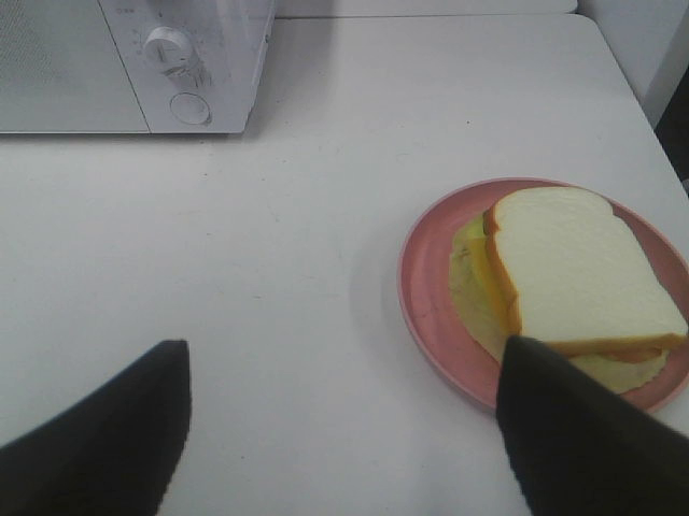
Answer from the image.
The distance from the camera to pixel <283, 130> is 543 millimeters.
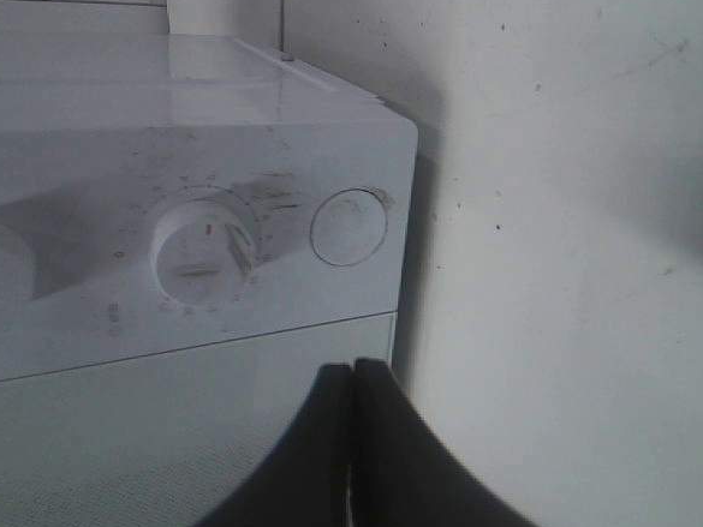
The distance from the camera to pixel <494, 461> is 247 millimeters.
